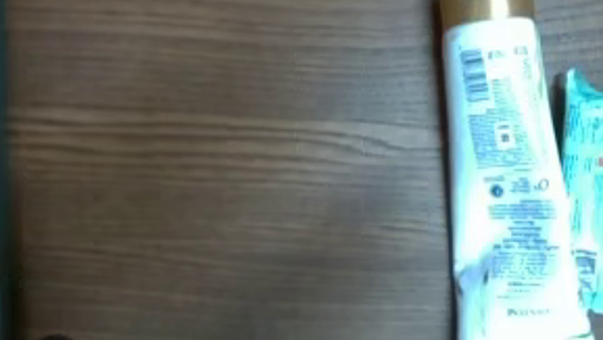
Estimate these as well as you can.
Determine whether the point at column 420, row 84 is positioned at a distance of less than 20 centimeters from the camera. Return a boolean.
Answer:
false
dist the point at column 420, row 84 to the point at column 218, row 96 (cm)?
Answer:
11 centimeters
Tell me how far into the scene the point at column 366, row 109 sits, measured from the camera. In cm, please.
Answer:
37 centimeters
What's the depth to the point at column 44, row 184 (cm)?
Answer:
38 centimeters
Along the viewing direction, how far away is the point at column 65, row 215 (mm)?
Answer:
381 millimeters
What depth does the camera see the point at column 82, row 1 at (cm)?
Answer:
38 centimeters
